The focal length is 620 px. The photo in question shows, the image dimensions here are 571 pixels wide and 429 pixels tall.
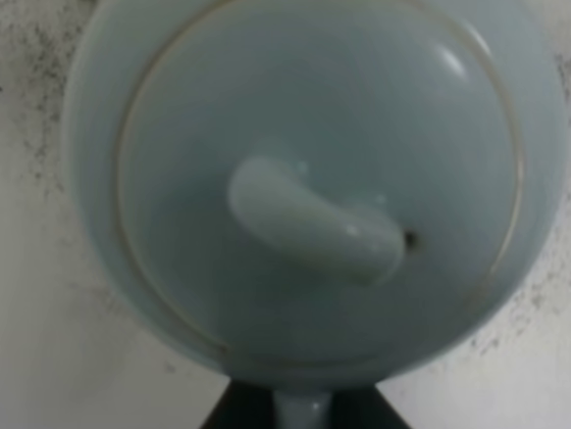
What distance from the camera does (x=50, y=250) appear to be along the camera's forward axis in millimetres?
185

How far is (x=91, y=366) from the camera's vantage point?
193 millimetres

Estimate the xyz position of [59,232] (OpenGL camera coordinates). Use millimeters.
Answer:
(-67, -5, -184)

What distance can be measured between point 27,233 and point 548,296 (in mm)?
151

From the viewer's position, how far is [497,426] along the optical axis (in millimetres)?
184

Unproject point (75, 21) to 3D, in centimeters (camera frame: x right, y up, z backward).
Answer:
(-5.6, 5.2, -16.8)

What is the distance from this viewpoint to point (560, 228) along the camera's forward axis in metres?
0.168

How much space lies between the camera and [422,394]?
0.184 m

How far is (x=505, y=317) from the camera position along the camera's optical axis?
0.575 feet

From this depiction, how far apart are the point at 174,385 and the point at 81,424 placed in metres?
0.034

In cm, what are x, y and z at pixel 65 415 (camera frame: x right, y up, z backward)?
(-7.0, -6.4, -19.8)

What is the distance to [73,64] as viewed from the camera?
0.551 ft

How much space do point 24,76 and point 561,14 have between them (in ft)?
0.467

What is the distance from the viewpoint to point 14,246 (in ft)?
0.610

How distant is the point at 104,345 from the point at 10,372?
0.107 feet

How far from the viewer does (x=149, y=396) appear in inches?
7.63

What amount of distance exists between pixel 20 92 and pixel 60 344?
76mm

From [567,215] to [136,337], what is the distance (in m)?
0.128
